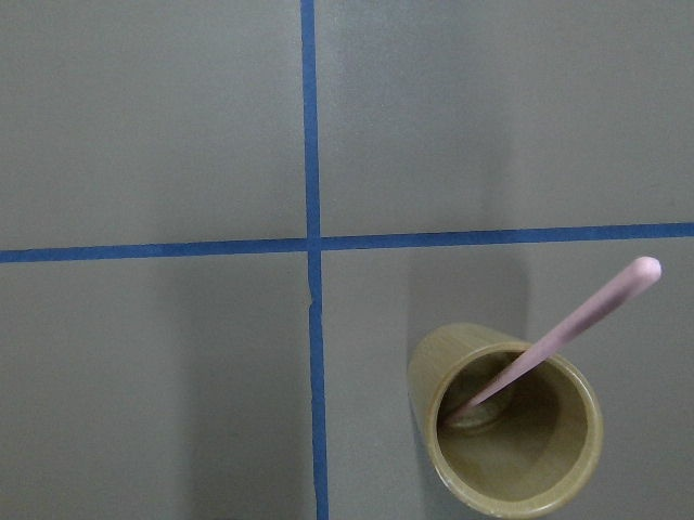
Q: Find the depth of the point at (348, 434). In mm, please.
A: 368 mm
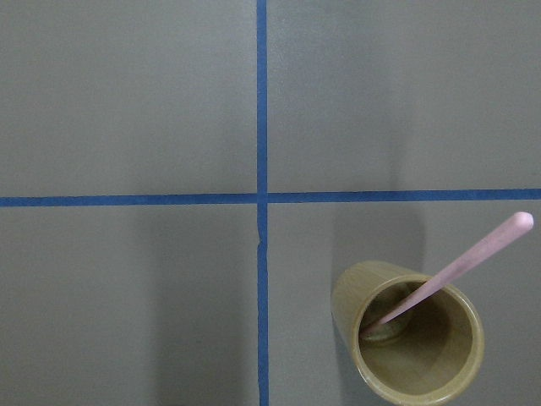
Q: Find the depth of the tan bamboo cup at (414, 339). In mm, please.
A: 332 mm
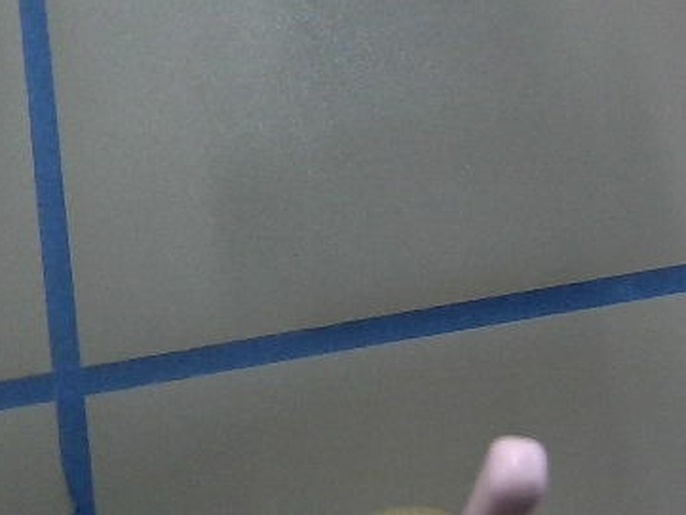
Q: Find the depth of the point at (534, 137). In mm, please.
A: 321 mm
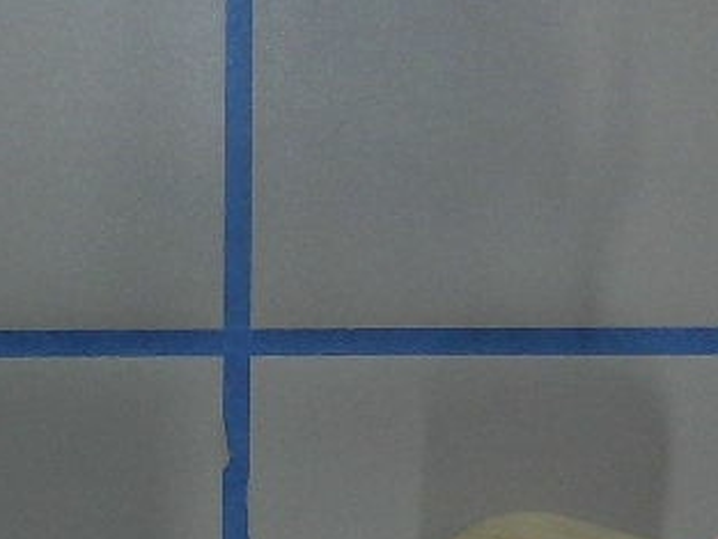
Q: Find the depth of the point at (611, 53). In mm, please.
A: 409 mm
